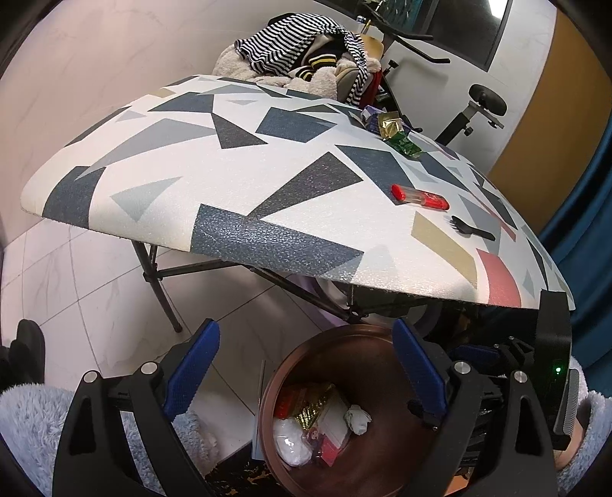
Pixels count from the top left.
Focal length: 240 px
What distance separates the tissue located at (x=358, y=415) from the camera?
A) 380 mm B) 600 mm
A)

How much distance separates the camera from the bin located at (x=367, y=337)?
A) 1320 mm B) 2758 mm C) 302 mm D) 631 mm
C)

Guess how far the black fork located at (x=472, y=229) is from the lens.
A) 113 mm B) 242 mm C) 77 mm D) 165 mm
B)

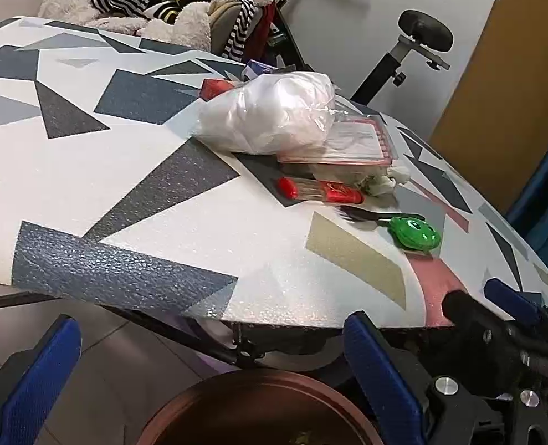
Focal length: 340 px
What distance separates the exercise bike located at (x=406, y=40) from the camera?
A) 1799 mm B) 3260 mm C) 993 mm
C)

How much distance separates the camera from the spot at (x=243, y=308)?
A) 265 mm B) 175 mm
B)

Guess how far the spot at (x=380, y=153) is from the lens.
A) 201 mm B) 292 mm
B)

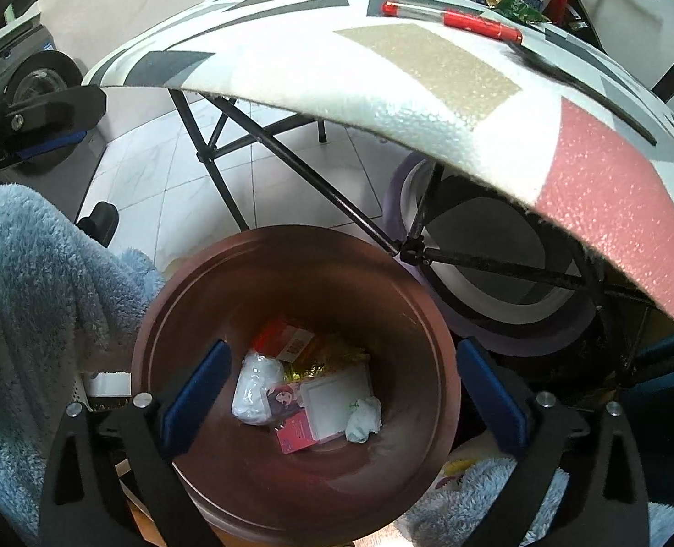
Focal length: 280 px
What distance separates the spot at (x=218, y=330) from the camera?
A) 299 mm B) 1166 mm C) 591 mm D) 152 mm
A)

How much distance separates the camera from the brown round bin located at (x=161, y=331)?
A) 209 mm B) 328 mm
A)

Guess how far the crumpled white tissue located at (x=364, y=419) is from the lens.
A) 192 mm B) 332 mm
B)

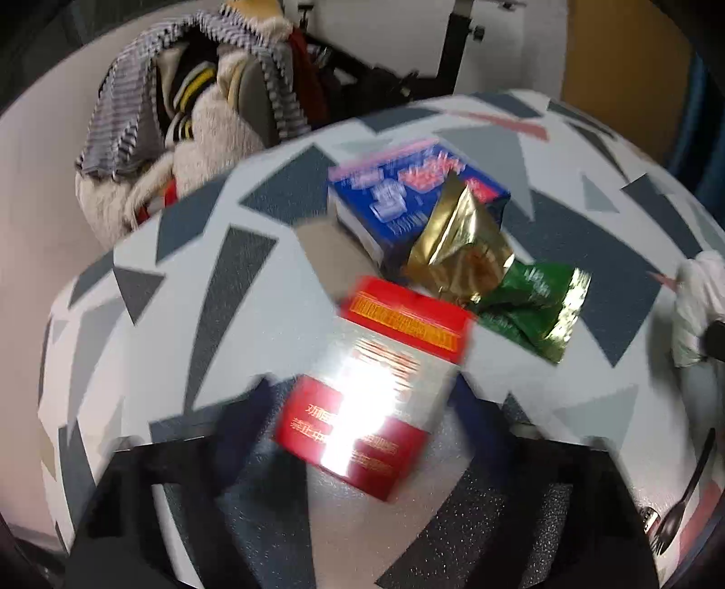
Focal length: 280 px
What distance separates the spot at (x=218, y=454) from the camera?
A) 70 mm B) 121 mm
A)

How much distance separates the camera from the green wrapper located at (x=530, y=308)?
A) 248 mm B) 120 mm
B)

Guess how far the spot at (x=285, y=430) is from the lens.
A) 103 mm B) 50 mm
A)

